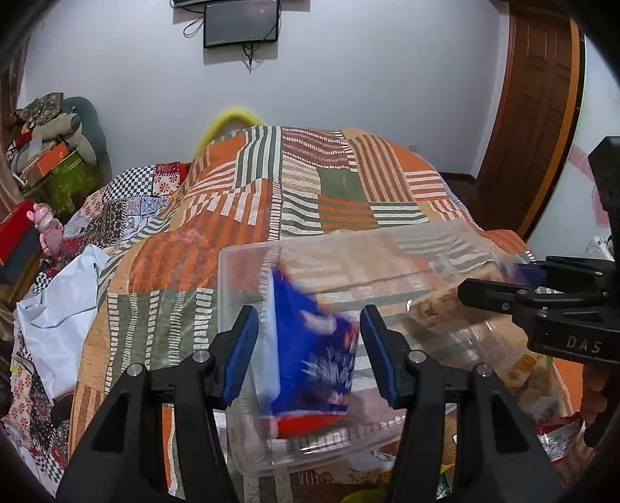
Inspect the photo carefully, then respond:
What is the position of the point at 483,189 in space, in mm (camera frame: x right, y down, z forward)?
(1650, -582, 1797)

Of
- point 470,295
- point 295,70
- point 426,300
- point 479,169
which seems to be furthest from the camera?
point 479,169

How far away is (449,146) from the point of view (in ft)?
5.493

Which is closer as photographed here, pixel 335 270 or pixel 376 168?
pixel 335 270

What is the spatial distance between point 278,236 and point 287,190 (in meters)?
0.115

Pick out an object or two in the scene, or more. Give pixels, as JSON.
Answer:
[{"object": "white bag", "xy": [62, 313]}, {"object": "clear plastic bin", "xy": [233, 294]}, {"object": "blue chip bag", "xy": [314, 348]}, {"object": "wooden door", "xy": [531, 116]}]

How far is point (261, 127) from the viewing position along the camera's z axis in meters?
0.588

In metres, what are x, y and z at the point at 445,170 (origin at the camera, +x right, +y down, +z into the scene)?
(1.235, -0.741, 1.858)

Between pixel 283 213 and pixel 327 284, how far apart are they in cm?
19.7

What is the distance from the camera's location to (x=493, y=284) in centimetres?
11.0

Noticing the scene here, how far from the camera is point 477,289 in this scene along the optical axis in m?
0.120

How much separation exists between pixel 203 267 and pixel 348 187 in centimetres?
38.4

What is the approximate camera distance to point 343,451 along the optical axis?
132mm

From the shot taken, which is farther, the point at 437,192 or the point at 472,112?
the point at 472,112

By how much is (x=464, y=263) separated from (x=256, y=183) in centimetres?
37.3

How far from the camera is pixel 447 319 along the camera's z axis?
162 mm

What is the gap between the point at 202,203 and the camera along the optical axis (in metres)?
0.392

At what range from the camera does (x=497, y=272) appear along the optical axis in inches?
5.41
